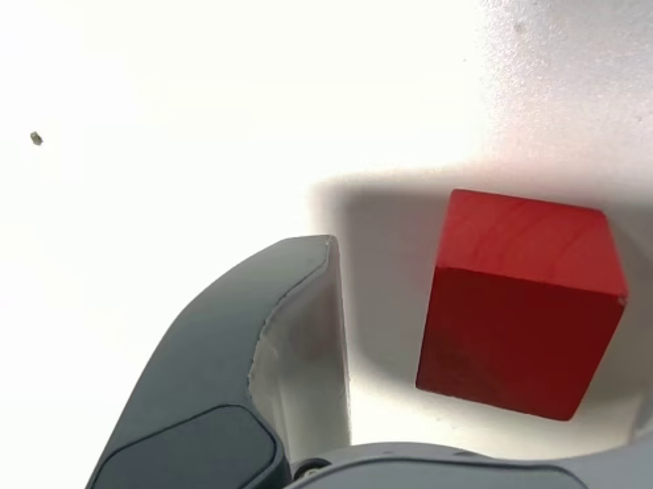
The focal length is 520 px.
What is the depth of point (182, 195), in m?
0.170
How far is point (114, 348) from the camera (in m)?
0.230
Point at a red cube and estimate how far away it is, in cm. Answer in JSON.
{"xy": [528, 297], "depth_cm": 10.7}
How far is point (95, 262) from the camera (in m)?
0.201
